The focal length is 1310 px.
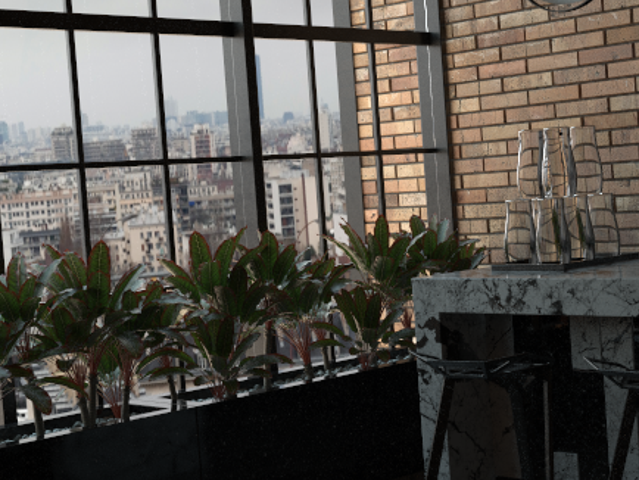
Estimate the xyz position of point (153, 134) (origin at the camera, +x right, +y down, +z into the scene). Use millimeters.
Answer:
(-651, -414, 5177)

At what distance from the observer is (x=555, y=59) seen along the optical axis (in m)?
5.79

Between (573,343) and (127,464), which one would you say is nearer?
(573,343)

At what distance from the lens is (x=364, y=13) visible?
5997 mm

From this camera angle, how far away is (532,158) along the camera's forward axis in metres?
3.92

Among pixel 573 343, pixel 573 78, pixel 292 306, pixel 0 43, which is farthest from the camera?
pixel 573 78

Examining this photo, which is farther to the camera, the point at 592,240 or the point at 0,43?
the point at 0,43

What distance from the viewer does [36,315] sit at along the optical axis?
4.12 meters

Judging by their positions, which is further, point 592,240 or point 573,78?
point 573,78

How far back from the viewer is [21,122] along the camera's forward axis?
15.7ft

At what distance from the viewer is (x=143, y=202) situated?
5136 mm

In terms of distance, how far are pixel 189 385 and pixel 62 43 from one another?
1430 millimetres

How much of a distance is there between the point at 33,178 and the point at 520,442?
84.9 inches

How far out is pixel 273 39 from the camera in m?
5.61

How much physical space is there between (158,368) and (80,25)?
1322 mm

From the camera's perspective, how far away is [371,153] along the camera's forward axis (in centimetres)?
600

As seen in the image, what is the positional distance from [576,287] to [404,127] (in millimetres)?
2810

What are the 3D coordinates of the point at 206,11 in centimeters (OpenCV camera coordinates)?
(-46, -94, 537)

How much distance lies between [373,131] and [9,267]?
2.16 meters

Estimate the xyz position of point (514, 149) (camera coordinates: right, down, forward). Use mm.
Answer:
(901, -418, 5996)

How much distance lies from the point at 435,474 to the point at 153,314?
4.37 feet

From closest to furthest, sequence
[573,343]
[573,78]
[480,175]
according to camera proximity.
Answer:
[573,343]
[573,78]
[480,175]

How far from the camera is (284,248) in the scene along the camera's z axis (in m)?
5.21
